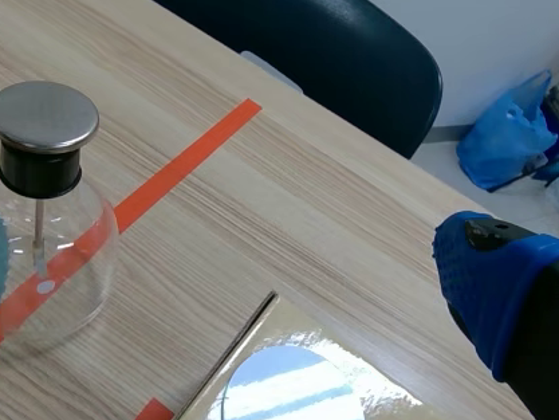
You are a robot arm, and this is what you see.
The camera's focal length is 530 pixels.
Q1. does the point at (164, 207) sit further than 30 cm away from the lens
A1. Yes

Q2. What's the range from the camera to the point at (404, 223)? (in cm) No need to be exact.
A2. 52 cm

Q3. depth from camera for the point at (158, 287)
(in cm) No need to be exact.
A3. 38 cm

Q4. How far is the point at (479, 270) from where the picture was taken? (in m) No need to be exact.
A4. 0.10 m

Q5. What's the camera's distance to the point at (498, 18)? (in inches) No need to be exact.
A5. 60 in

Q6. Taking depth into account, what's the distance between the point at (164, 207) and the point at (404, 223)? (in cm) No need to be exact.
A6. 24 cm

